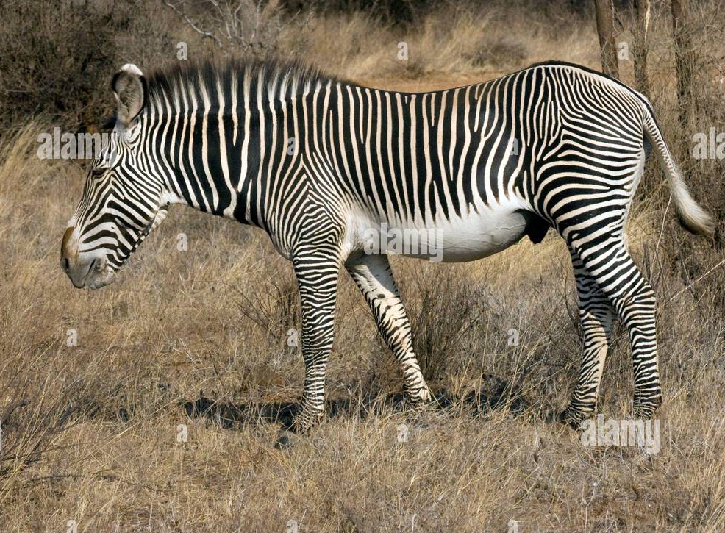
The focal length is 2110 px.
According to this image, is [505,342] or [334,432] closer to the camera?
[334,432]

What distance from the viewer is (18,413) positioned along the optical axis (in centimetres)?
925

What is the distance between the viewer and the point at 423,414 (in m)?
10.4

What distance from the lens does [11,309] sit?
12.8 meters

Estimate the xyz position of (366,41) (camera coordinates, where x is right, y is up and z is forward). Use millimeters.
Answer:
(63, 3500, 32898)

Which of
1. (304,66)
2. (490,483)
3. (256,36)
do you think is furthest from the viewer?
(256,36)

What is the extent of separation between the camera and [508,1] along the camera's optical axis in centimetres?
3929

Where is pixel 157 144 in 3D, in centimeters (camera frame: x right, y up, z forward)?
(-98, 58, 1009)

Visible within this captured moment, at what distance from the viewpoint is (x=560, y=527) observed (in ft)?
27.2

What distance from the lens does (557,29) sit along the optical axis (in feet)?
113

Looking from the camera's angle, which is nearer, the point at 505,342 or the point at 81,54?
the point at 505,342

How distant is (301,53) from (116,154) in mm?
18510

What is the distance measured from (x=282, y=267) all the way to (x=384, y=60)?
16.2 m

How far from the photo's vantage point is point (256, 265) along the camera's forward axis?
595 inches

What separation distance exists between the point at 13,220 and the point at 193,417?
21.2ft

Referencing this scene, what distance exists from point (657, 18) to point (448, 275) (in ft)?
11.1

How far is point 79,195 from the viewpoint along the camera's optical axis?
61.8 ft

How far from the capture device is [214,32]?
1077 inches

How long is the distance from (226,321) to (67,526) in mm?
5190

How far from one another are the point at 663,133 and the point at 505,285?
1.57 m

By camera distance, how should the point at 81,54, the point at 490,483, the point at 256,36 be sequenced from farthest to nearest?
1. the point at 256,36
2. the point at 81,54
3. the point at 490,483

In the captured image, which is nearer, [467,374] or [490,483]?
[490,483]

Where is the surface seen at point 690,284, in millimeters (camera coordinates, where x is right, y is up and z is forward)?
(1913, -103, 12308)
